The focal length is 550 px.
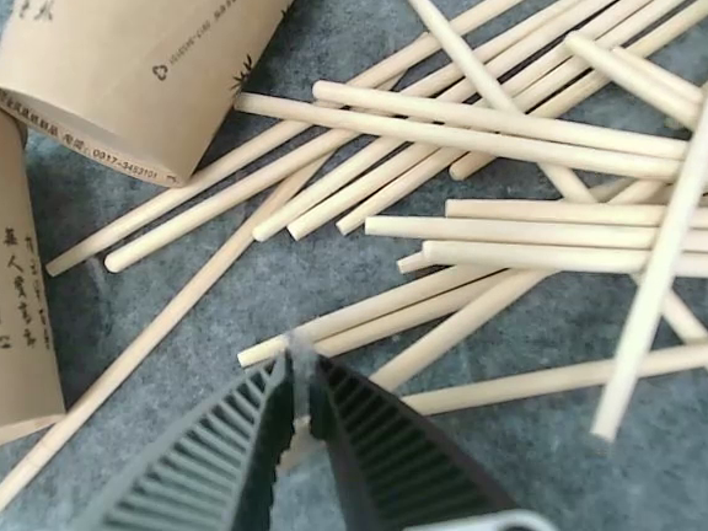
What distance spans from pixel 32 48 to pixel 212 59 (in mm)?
41

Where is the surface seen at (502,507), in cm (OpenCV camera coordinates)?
(2.2, 3.5, 8.2)

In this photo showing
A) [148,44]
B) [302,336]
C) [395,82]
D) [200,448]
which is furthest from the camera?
[395,82]

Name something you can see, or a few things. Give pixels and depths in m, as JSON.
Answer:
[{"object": "grey desk", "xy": [223, 327], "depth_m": 0.162}, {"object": "thin pale chopstick", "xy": [405, 364], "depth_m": 0.149}]

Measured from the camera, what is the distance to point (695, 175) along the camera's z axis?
0.478ft

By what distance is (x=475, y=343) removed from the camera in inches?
6.06

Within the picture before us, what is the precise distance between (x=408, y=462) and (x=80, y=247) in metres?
0.13

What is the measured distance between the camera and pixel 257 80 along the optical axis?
7.27 inches

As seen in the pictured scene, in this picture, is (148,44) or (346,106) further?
(346,106)

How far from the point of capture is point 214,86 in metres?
0.15

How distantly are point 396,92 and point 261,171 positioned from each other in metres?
0.05

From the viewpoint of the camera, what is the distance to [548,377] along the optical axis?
0.473ft

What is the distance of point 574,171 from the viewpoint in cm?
16.3

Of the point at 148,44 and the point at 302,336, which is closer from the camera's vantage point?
the point at 148,44

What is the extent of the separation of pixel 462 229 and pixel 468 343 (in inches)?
1.27

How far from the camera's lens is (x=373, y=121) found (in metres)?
0.17

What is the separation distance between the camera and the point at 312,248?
0.17 m

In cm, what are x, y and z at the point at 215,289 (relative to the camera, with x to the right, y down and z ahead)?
(-4.2, 0.7, 16.6)
